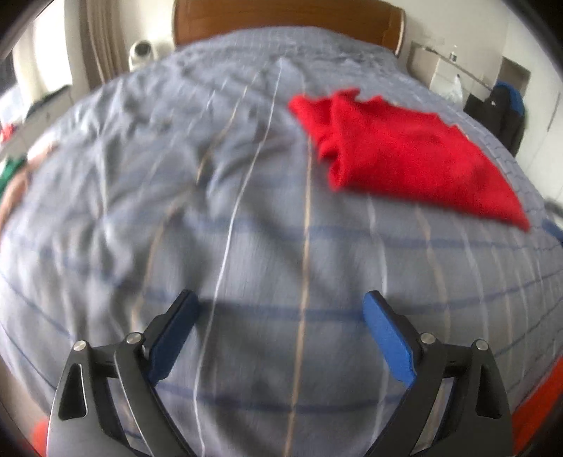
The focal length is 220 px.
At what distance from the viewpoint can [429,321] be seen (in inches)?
3.93

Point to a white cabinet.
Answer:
[443,70]

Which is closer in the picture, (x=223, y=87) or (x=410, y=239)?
(x=410, y=239)

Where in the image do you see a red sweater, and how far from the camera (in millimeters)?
(404, 155), 160 millimeters

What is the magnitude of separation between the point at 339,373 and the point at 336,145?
0.541ft

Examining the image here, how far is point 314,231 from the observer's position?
0.435 feet

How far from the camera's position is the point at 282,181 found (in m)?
0.16

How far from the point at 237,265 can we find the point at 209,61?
0.75m

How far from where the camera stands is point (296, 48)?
810 mm

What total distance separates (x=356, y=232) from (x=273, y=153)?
0.329ft

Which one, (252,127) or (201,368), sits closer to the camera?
(201,368)

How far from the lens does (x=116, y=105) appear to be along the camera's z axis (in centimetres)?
28.4

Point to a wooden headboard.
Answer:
[281, 18]

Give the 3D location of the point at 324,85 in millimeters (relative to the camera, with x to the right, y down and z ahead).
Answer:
(85, -287, 345)

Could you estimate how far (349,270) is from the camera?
118 mm

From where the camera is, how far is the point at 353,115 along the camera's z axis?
18.6 cm

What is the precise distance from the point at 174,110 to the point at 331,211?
10.59 inches

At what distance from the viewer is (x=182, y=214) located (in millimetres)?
135

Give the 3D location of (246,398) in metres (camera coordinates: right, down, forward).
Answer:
(-0.016, 0.077, 0.079)

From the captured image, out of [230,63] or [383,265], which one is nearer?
[383,265]

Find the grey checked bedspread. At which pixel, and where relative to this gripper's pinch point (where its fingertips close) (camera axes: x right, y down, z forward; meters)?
[210,210], offset (-0.046, -0.050, 0.008)
